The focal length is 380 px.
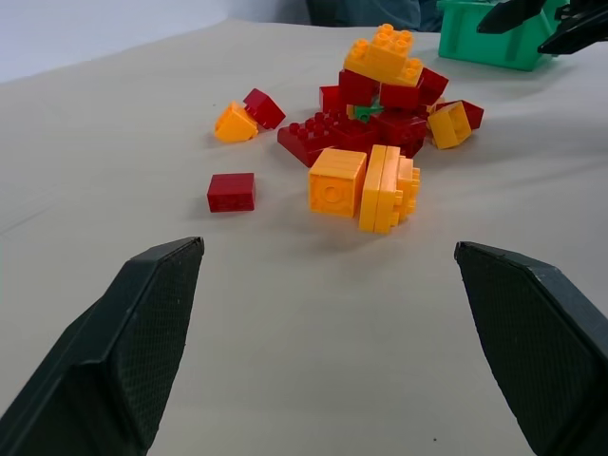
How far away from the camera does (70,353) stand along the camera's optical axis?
0.056 meters

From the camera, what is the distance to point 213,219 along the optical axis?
0.247m

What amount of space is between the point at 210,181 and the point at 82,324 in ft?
0.771

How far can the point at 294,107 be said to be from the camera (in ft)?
1.309

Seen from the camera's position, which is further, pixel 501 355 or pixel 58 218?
pixel 58 218

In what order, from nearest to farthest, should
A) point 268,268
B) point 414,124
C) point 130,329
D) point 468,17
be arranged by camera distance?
point 130,329, point 268,268, point 414,124, point 468,17

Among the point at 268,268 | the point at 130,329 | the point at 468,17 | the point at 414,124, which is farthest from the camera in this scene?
the point at 468,17

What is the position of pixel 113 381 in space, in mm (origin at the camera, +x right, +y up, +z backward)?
(-29, -24, -57)

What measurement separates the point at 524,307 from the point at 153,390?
0.072 meters

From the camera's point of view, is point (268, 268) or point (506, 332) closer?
point (506, 332)

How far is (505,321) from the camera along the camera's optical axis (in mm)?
78

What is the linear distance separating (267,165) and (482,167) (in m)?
0.168

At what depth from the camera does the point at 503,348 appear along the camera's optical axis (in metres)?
0.078

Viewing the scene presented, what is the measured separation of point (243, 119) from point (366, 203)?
6.69 inches

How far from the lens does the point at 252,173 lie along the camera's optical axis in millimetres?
271

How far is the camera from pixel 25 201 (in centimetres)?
27.5

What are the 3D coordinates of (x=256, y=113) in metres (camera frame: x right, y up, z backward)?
(-0.045, 0.109, -0.351)

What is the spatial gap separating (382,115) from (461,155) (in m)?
0.072

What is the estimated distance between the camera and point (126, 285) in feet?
0.222

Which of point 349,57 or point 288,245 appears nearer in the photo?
point 288,245

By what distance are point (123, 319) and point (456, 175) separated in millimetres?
267

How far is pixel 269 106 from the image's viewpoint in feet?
1.168

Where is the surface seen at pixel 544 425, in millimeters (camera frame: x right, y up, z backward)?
(43, -35, -66)
